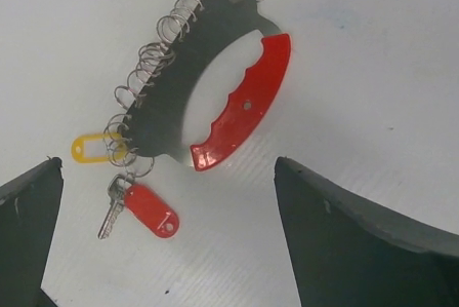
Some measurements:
Between the red tag seen at x=143, y=202 and the yellow tag seen at x=80, y=152, the one farther from the gripper's fingertips is the yellow tag.
Considering only the image's vertical axis, the way the red curved clip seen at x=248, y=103 lies from the yellow tag seen at x=80, y=152 is up.
In the image, the red curved clip is, relative to the red tag seen at x=143, y=202, on the right.
